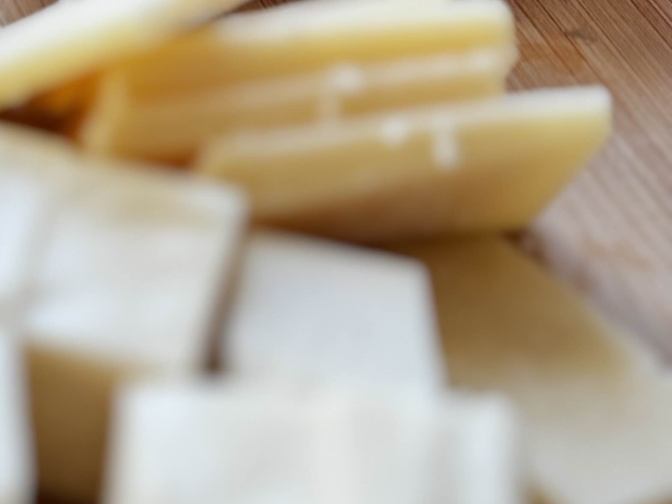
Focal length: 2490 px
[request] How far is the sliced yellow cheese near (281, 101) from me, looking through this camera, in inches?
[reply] The sliced yellow cheese near (281, 101) sits about 11.6 inches away.
